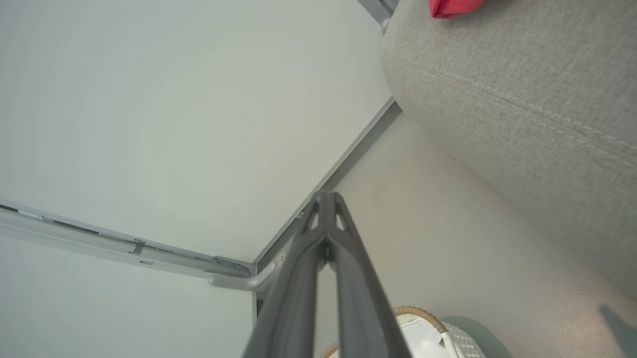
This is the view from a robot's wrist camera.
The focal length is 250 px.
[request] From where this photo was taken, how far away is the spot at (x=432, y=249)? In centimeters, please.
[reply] 54.9 cm
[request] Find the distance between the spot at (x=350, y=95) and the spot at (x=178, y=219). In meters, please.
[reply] 0.718 m
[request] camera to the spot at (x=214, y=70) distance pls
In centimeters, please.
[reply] 61.1 cm
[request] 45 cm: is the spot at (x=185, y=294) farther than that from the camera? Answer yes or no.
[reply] Yes
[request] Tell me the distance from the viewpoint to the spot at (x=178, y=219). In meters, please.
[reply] 0.871 m
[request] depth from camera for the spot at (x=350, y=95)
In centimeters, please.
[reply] 72.2 cm
